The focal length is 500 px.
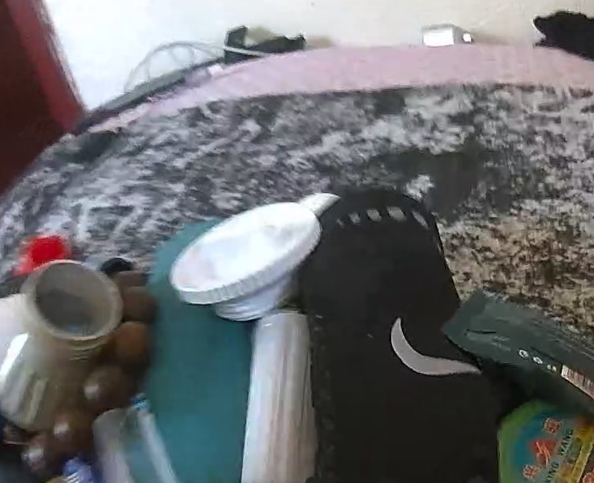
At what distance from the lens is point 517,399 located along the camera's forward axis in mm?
159

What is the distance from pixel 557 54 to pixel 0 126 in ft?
3.553

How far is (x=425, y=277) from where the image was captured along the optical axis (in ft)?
0.471

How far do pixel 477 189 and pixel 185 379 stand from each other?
20.5 cm

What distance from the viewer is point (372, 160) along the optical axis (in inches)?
13.39

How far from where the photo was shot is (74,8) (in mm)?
744

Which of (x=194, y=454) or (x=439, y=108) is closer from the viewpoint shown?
(x=194, y=454)

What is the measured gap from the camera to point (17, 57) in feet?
2.768

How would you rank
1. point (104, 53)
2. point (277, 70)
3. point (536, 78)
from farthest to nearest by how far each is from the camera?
point (104, 53) → point (277, 70) → point (536, 78)

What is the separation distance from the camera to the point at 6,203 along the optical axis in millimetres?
501

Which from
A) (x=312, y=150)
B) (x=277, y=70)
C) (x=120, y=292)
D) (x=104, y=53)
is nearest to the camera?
(x=120, y=292)

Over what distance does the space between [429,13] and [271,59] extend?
209 mm

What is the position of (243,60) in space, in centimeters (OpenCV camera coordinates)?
(-8.2, -25.6, 66.7)

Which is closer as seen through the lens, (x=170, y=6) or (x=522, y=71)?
(x=522, y=71)

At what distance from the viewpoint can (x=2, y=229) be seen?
1.479ft

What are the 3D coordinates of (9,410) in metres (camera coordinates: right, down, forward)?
(-0.130, 0.063, 0.184)

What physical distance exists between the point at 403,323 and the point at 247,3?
65.9cm

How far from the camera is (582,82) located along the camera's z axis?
15.80 inches

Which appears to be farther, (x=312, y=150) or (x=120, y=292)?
(x=312, y=150)

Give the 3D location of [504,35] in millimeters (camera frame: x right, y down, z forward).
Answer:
(246, -281, 569)

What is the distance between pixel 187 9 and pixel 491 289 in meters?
0.665

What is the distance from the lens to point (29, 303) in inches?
7.01

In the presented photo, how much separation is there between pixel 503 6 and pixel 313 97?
0.308 meters
